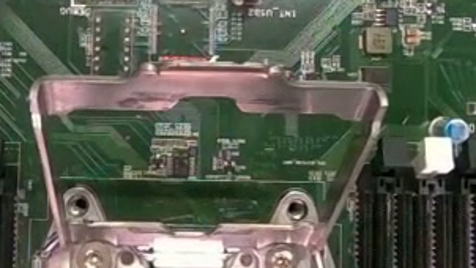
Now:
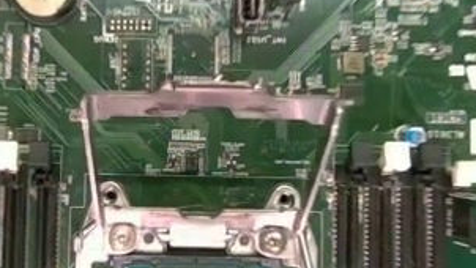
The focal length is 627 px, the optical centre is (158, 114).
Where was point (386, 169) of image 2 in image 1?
[425, 171]
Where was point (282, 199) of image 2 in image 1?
[292, 208]
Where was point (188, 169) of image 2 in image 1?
[176, 172]
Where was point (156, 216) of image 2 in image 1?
[137, 231]
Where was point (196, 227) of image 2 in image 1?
[186, 244]
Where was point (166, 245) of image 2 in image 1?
[149, 266]
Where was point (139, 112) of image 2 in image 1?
[112, 103]
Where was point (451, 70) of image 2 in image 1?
out of view
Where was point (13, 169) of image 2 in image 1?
out of view
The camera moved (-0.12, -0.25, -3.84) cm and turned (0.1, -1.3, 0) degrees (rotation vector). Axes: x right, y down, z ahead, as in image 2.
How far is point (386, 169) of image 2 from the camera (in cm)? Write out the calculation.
In image 1: (425, 171)
Lens distortion: small
With the camera's turn undone = (425, 171) rotated by (-0.1, 1.3, 0) degrees = (442, 173)
Disparity in x = 442 - 386 = 56 px
Pixels from centre = 442 - 158 = 284 px
Depth = (focal length * move right - pixels from centre * move ahead) / disparity = (627 * (-0.12) - 284 * (-3.84)) / 56 = (-75.24 - (-1090.56)) / 56 = 1015.32 / 56 = 18.1 cm
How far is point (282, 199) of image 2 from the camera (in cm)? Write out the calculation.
In image 1: (292, 208)
Lens distortion: small
With the camera's turn undone = (292, 208) rotated by (-0.1, 1.3, 0) degrees = (307, 210)
Disparity in x = 307 - 282 = 25 px
Pixels from centre = 307 - 158 = 149 px
Depth = (focal length * move right - pixels from centre * move ahead) / disparity = (627 * (-0.12) - 149 * (-3.84)) / 25 = (-75.24 - (-572.16)) / 25 = 496.92 / 25 = 19.9 cm
